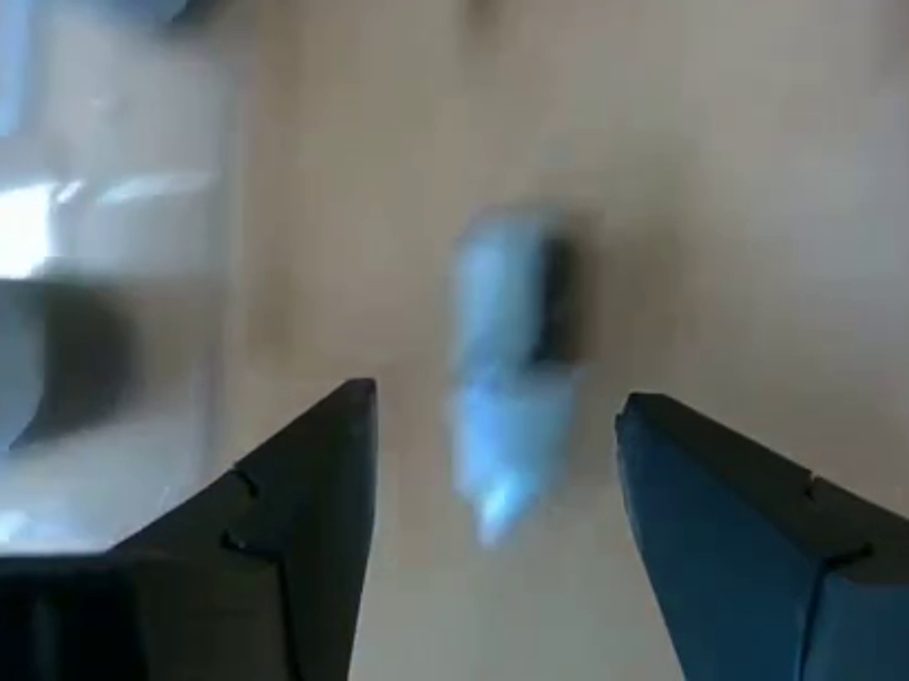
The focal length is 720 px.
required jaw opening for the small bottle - 2.0 centimetres.
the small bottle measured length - 5.4 centimetres.
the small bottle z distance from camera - 11.7 centimetres.
